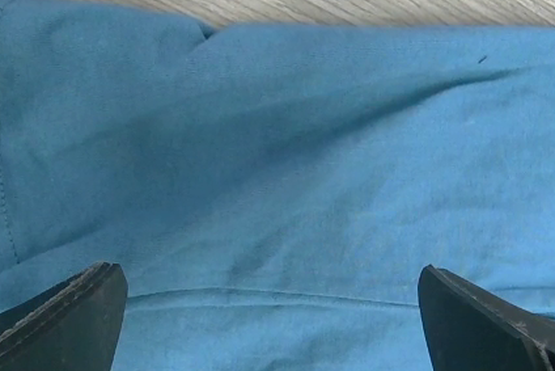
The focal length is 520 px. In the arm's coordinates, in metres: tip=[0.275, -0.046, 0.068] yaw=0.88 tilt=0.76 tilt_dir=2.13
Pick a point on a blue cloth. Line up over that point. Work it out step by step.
Blue cloth: at (271, 175)
Going straight down, the gripper lands at: (236, 242)
Error right in the picture ≈ 0.014 m
Error up in the picture ≈ 0.024 m
Picture right, in the arm's axes = (cos(yaw), sin(yaw)) = (cos(0.88), sin(0.88)) = (0.637, 0.771)
Picture up, in the arm's axes = (-sin(yaw), cos(yaw)) = (-0.771, 0.637)
Move = error right × picture right + error up × picture up = 0.014 × (0.637, 0.771) + 0.024 × (-0.771, 0.637) = (-0.010, 0.026) m
Goal = tip + move = (0.275, -0.046) + (-0.010, 0.026) = (0.265, -0.020) m
Distance to move = √((-0.010)² + 0.026²) = 0.028 m
Lined up before moving (within 0.02 m)? 0.028 ≥ 0.02, so no
